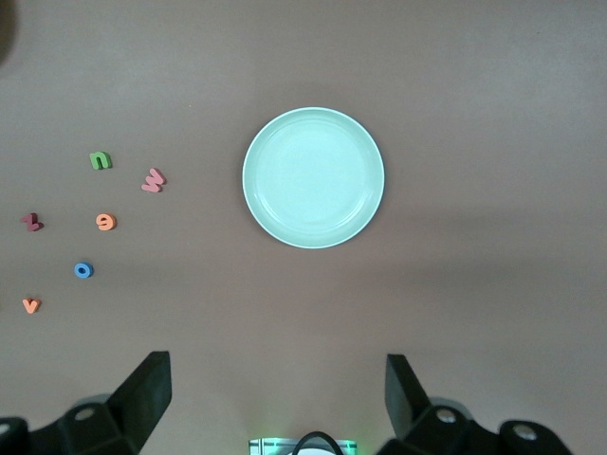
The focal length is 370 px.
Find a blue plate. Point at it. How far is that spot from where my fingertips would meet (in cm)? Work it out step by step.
Where the fingertips would meet: at (281, 362), depth ~ 16.4 cm
Blue plate: at (313, 170), depth ~ 53.1 cm
Forward = object depth - fingertip depth = 53.1 - 16.4 = 36.7 cm
Right of the fingertips ~ 2.2 cm
Down from the fingertips ~ -14.5 cm
Total distance = sqrt(forward**2 + right**2 + down**2) = sqrt(36.7**2 + 2.2**2 + (-14.5)**2) = 39.5 cm
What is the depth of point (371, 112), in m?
0.513
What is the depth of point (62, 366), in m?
0.632
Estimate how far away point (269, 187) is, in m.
0.535
